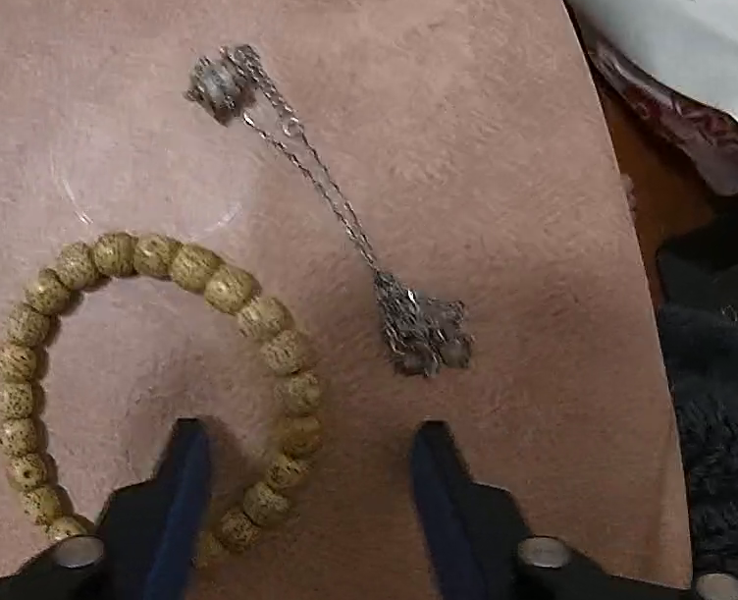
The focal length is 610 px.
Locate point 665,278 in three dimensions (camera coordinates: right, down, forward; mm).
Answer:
(329, -21, 612)

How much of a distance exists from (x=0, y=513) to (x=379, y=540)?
0.301 feet

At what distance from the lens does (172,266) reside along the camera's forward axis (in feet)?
0.41

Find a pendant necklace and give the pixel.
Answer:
(419, 328)

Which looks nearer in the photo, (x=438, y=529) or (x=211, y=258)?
(x=438, y=529)

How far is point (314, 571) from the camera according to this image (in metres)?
0.13

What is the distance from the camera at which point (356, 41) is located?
0.13 m

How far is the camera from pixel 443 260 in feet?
0.44

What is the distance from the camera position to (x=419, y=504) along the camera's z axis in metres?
0.11

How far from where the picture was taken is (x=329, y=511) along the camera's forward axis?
13.1 cm

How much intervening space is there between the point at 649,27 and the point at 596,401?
1.546 feet

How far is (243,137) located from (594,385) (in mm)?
100

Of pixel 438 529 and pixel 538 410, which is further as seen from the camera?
pixel 538 410

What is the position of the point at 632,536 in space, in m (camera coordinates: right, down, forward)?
(0.071, 0.063, 0.142)

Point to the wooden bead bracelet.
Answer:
(157,381)

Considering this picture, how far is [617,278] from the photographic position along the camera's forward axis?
0.14 m

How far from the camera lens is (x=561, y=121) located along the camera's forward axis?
0.449 feet

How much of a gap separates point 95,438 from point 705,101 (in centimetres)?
51.6
